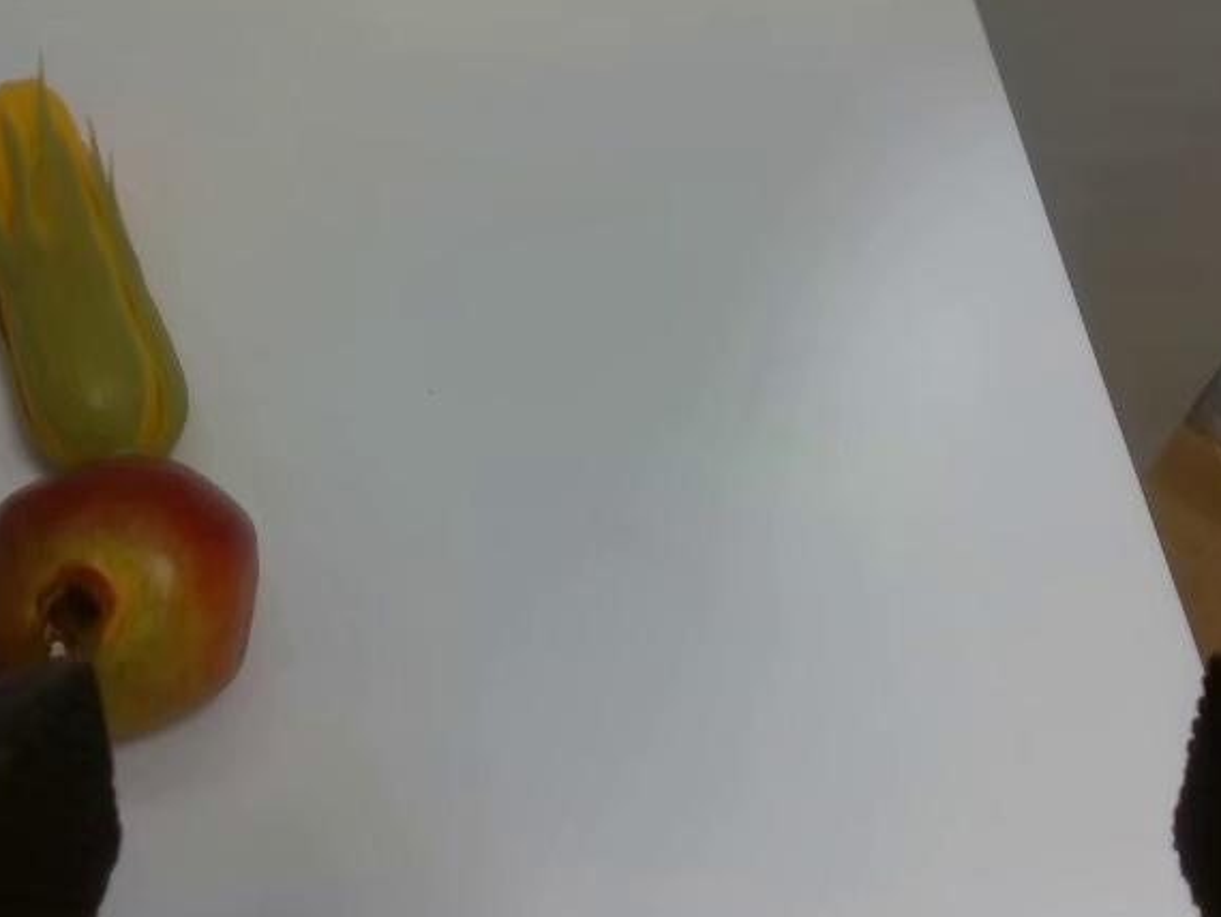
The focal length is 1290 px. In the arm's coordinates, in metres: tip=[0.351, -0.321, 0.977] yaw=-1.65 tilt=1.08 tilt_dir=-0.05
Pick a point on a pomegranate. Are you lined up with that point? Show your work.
Pomegranate: pixel (127, 583)
Where the gripper would land if it went straight down: below the picture
Error right in the picture ~ -0.141 m
Error up in the picture ~ 0.130 m
Picture right, in the arm's axes = (cos(yaw), sin(yaw)) = (cos(-1.65), sin(-1.65)) = (-0.079, -0.997)
Picture up, in the arm's axes = (-sin(yaw), cos(yaw)) = (0.997, -0.079)
Move = error right * picture right + error up * picture up = -0.141 * (-0.079, -0.997) + 0.130 * (0.997, -0.079) = (0.141, 0.130) m
Target = tip + move = (0.351, -0.321) + (0.141, 0.130) = (0.492, -0.191) m
Length of the move = sqrt(0.141**2 + 0.130**2) = 0.192 m
Lined up (within 0.02 m)? 0.192 >= 0.02, so no
